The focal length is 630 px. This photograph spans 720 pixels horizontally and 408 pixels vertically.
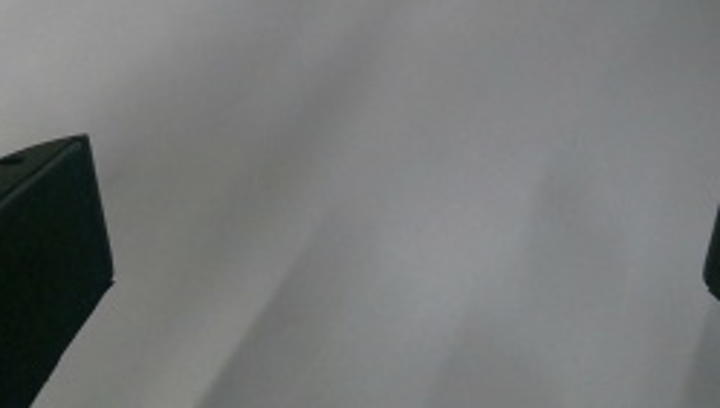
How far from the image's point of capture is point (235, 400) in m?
0.125

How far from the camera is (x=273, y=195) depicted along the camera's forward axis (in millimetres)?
147

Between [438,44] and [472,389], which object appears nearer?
[472,389]

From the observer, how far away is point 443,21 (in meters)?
0.172

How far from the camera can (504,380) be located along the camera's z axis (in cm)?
12.3

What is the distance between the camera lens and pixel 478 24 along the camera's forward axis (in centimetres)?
17.1

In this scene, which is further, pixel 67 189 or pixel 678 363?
pixel 678 363

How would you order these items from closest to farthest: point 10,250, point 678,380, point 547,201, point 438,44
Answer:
point 10,250, point 678,380, point 547,201, point 438,44

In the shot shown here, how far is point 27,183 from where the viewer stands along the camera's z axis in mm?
77

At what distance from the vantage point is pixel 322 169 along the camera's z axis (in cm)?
15.0

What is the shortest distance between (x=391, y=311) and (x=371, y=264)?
11mm

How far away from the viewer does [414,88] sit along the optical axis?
16.1 centimetres

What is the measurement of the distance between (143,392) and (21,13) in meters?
0.124

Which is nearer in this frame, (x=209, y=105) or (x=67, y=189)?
(x=67, y=189)

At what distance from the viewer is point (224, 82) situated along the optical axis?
6.51 inches

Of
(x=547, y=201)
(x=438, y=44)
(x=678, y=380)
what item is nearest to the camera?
(x=678, y=380)

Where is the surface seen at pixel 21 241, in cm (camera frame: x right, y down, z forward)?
(-4.0, 0.4, 7.5)

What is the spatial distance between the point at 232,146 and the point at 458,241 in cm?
6.0

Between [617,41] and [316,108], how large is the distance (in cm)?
8.2

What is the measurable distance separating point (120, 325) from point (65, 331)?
0.173 ft

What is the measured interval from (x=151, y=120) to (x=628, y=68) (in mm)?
124

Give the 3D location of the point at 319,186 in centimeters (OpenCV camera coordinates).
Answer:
(-0.9, -0.4, 14.8)

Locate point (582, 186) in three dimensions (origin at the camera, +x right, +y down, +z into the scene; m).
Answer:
(0.051, -0.004, 0.143)
